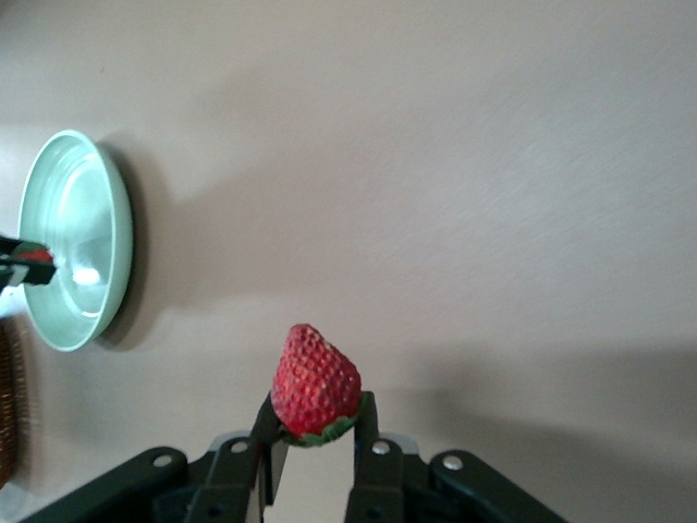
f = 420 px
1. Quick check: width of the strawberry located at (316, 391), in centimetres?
About 3.0 cm.
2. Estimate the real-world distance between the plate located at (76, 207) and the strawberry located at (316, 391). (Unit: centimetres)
About 39.0 cm.
